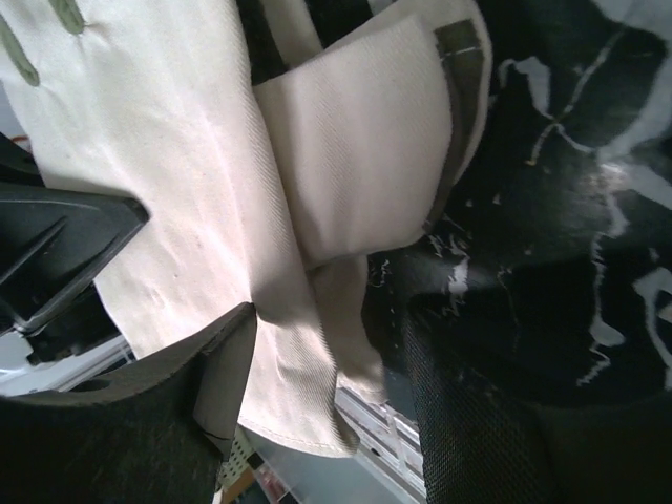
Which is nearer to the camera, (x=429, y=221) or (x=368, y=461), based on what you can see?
(x=429, y=221)

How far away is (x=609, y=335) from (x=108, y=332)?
0.460m

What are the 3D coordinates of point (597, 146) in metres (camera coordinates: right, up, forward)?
(0.048, 0.020, 0.075)

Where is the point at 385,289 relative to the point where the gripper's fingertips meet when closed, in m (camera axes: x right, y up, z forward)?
(0.021, 0.007, 0.006)

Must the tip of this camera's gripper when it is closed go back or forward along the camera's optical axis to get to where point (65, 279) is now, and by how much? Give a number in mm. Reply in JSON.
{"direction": "forward", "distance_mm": 35}

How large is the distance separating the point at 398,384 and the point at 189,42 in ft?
0.513

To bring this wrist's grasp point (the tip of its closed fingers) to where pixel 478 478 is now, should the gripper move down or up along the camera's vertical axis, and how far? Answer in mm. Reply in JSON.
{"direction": "down", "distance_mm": 20}

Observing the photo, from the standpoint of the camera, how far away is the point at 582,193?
0.082m

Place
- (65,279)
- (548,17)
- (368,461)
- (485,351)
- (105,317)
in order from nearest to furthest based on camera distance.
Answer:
1. (548,17)
2. (485,351)
3. (65,279)
4. (368,461)
5. (105,317)

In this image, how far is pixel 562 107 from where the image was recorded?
77 millimetres

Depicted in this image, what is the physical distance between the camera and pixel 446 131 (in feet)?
0.291

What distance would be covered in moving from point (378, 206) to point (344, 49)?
0.037 m

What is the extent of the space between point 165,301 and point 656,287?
0.578 ft

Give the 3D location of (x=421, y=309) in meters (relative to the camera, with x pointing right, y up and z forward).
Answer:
(0.027, -0.017, 0.133)

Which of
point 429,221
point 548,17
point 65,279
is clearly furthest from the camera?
point 65,279

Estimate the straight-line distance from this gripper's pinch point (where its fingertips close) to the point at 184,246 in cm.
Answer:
6.5

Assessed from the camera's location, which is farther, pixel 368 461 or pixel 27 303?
pixel 368 461

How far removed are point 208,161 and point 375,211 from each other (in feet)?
0.197

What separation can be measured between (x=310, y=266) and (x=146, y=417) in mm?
71

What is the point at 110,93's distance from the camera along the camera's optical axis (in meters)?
0.140

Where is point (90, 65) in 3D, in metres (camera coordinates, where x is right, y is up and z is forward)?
(-0.083, 0.065, 0.138)

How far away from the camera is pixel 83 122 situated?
0.154 metres

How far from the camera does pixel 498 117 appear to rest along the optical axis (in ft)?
0.286

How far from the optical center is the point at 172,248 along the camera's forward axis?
6.65 inches

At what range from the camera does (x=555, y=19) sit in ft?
0.230

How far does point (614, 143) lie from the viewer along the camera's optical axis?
0.239 feet

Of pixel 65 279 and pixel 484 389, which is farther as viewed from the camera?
pixel 65 279
